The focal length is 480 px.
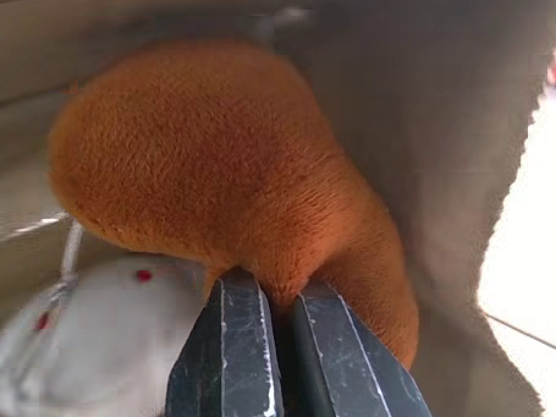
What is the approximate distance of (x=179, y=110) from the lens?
0.316 ft

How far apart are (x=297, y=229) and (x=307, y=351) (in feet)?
0.082

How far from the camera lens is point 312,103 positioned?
0.106 m

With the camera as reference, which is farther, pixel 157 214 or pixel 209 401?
pixel 157 214

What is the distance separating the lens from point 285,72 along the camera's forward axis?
0.351 ft

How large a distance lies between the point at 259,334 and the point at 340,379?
1.3cm

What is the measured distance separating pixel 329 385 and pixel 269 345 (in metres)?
0.010

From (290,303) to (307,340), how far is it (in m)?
0.012

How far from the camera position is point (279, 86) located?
10.2 cm

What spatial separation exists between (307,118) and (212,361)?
5.6 cm

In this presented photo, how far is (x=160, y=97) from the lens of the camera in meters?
0.097

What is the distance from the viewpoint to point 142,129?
0.314ft

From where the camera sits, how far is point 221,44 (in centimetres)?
10.6

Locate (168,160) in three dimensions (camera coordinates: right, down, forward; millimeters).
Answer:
(-22, -9, 95)

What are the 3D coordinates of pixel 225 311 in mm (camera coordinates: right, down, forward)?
(-8, 16, 74)

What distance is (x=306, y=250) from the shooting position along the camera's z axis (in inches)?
3.39

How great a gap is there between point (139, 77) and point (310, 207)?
0.044 metres

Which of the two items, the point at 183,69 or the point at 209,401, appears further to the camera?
the point at 183,69

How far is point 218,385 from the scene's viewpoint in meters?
0.060

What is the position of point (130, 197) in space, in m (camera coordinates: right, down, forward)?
(-0.030, -0.002, 0.095)
